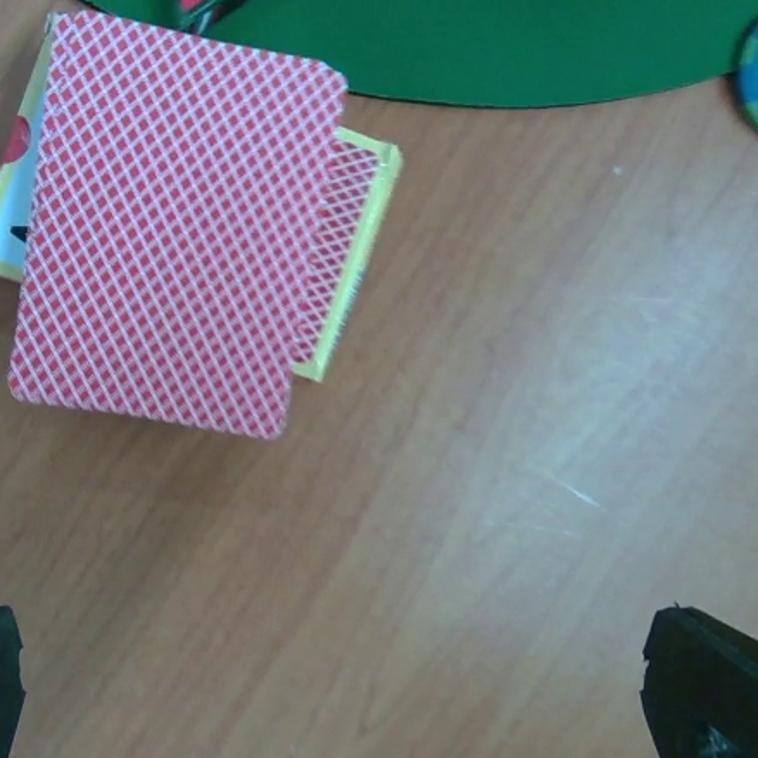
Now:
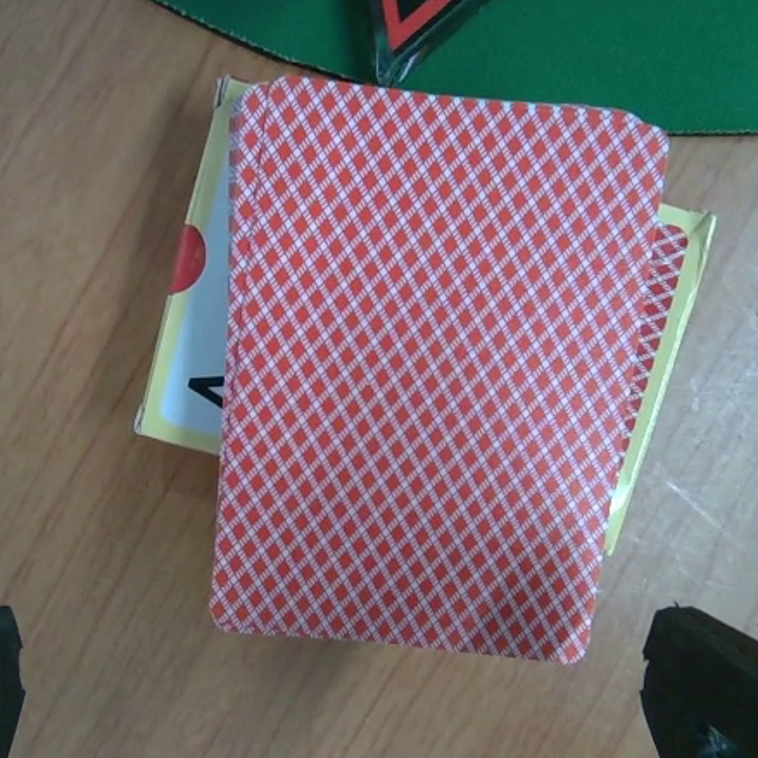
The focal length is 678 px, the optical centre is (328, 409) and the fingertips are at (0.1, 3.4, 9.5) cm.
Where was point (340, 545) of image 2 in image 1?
[107, 340]
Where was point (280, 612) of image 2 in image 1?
[60, 387]
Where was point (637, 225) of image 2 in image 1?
[323, 135]
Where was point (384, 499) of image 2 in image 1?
[139, 309]
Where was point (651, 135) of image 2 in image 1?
[334, 77]
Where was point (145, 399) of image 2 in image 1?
out of view
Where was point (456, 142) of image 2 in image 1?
[202, 68]
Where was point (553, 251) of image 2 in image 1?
[265, 147]
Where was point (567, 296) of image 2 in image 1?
[274, 178]
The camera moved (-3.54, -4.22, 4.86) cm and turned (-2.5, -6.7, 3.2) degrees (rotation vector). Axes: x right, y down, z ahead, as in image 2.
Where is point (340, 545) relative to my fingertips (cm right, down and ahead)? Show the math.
In image 1: (107, 340)
Lens distortion: small
Corrected for the turn = (107, 340) rotated by (2.5, 6.7, -3.2) degrees = (187, 323)
Disparity in y = 323 - 545 = -222 px
Pixels from centre = 323 - 409 = -86 px
Depth = (focal length × move down - pixels from centre × move ahead) / disparity = (678 × (-4.22) - (-86) × 4.86) / (-222) = (-2861.16 - (-417.96)) / (-222) = -2443.2 / (-222) = 11.0 cm
Right of the camera = (x - centre x) × depth / focal length = (340 - 328) × 11.0 / 678 = 0.2 cm
Down from the camera = (y - centre y) × depth / focal length = (545 - 409) × 11.0 / 678 = 2.2 cm
Offset = (right, down, depth) - fingertips = (0.2, 2.2, 11.0) - (0.1, 3.4, 9.5) = (0.1, -1.2, 1.5) cm
Between the fingers? no
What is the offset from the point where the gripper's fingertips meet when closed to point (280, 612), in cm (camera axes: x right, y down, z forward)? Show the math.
In image 1: (60, 387)
Lens distortion: small
Corrected for the turn = (60, 387) rotated by (2.5, 6.7, -3.2) degrees = (146, 371)
Disparity in y = 371 - 612 = -241 px
Pixels from centre = 371 - 409 = -38 px
Depth = (focal length × move down - pixels from centre × move ahead) / disparity = (678 × (-4.22) - (-38) × 4.86) / (-241) = (-2861.16 - (-184.68)) / (-241) = -2676.48 / (-241) = 11.1 cm
Right of the camera = (x - centre x) × depth / focal length = (280 - 328) × 11.1 / 678 = -0.8 cm
Down from the camera = (y - centre y) × depth / focal length = (612 - 409) × 11.1 / 678 = 3.3 cm
Offset = (right, down, depth) - fingertips = (-0.8, 3.3, 11.1) - (0.1, 3.4, 9.5) = (-0.9, -0.1, 1.6) cm
Between the fingers? maybe
